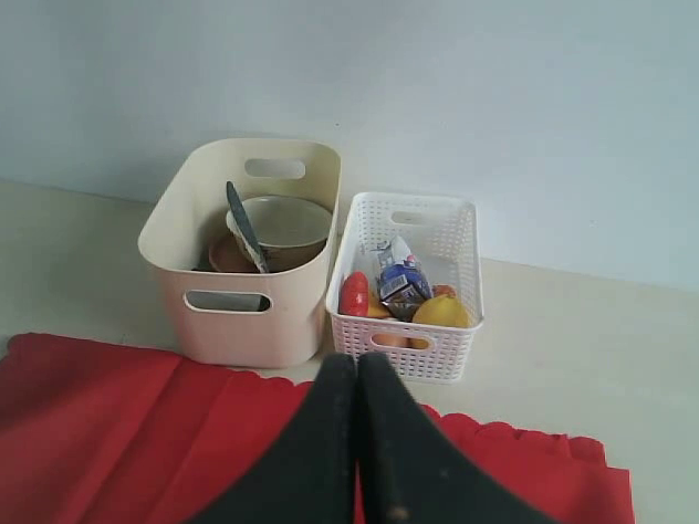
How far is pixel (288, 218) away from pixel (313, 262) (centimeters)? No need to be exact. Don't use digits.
Twenty-two centimetres

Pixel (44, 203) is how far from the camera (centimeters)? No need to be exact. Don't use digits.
Eighty centimetres

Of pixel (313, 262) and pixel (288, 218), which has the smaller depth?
Pixel (313, 262)

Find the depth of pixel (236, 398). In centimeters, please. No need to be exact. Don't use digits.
Fifty-four centimetres

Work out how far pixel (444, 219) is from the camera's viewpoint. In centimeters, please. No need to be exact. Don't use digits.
Sixty-seven centimetres

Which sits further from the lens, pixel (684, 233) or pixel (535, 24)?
Pixel (684, 233)

